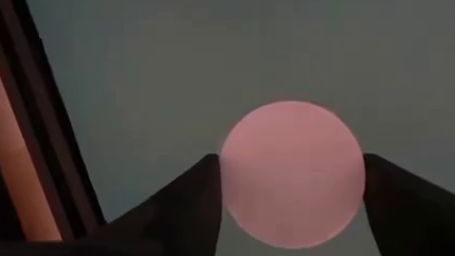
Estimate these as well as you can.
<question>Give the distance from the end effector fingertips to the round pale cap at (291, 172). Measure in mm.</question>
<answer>7</answer>
